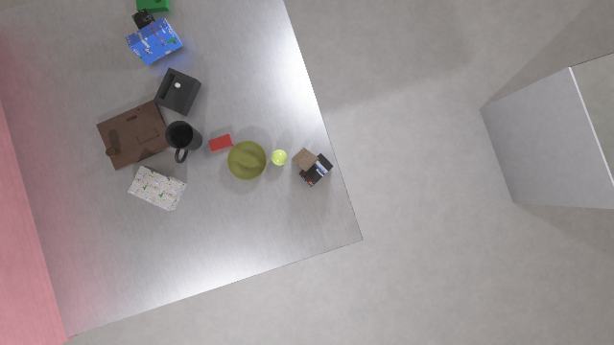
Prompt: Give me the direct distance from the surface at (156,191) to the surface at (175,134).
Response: 17.0 centimetres

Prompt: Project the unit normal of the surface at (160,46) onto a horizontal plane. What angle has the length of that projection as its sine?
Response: 71°

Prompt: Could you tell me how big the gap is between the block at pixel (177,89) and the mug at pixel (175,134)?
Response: 4.0 centimetres

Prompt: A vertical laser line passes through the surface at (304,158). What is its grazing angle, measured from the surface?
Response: 29°

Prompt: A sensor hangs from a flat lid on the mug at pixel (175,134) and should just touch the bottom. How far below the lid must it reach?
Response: 9.8 centimetres

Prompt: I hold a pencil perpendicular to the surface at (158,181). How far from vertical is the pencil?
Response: 0°

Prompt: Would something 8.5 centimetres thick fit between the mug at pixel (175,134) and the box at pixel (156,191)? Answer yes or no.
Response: no

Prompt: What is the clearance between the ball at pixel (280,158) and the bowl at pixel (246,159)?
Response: 1.3 centimetres

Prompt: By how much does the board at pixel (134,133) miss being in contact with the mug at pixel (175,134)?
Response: 2.2 centimetres

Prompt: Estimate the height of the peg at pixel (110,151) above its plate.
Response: 3.2 centimetres

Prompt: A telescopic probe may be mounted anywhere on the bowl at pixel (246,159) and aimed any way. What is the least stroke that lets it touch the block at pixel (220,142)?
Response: 1.2 centimetres

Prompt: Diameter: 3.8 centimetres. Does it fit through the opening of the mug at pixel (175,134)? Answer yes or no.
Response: yes

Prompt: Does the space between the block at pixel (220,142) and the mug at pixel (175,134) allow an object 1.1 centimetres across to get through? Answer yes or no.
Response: yes

